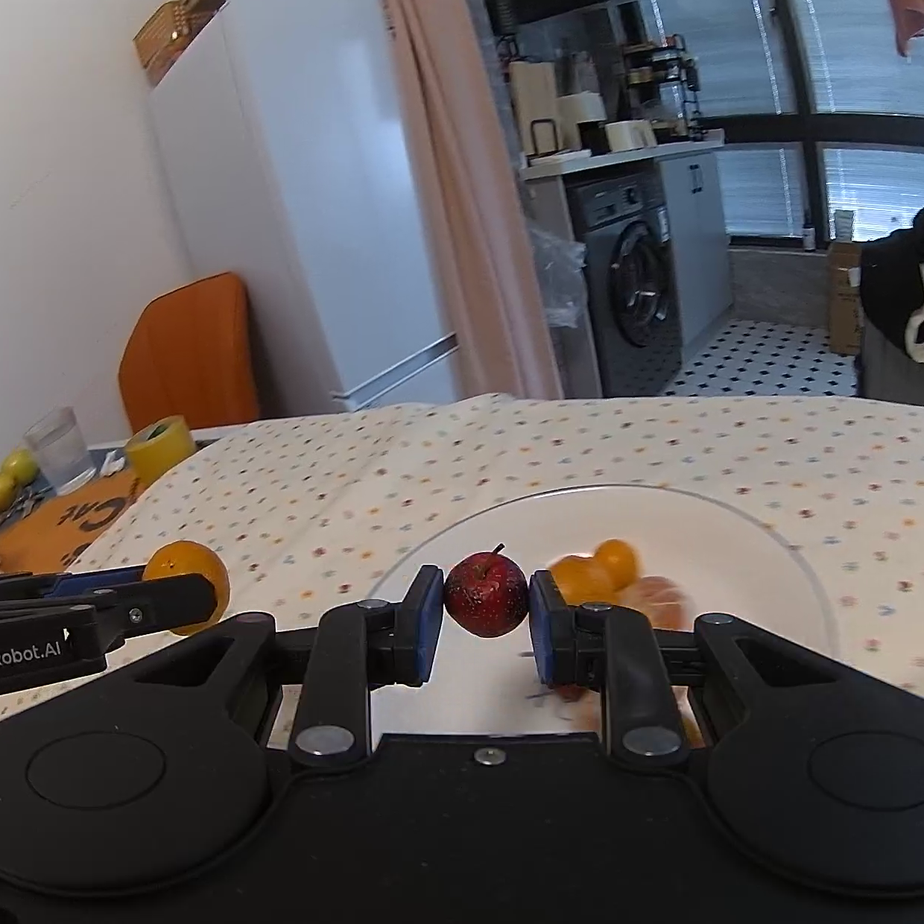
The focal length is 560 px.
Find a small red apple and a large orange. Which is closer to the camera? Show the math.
Small red apple: at (488, 586), depth ≈ 13.2 cm
Large orange: at (173, 559), depth ≈ 19.4 cm
Depths: 13.2 < 19.4
Answer: small red apple
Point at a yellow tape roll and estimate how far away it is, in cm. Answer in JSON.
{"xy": [165, 444], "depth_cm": 53.0}
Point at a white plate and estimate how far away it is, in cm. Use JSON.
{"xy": [728, 565], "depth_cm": 24.0}
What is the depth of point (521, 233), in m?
1.244
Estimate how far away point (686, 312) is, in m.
2.122
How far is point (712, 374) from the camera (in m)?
2.062
